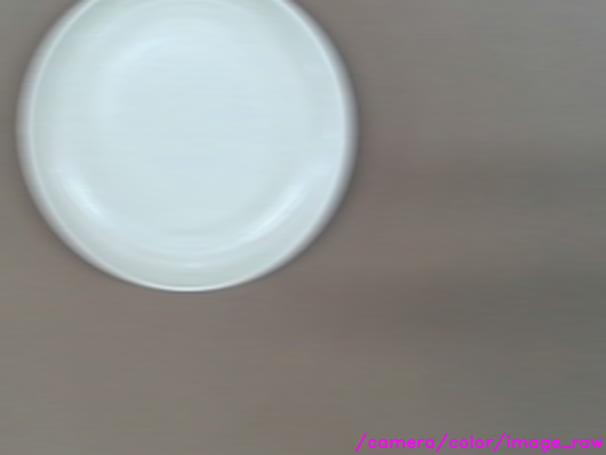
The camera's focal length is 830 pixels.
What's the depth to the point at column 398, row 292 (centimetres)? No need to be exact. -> 56
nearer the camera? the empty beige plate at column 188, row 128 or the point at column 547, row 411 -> empty beige plate at column 188, row 128
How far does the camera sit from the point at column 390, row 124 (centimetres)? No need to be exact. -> 53
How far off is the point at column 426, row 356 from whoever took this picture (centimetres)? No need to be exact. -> 57
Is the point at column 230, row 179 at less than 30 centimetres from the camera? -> no
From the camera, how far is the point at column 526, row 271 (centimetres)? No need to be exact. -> 56
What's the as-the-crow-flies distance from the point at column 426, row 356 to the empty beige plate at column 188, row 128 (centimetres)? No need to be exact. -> 22
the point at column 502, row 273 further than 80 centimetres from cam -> no
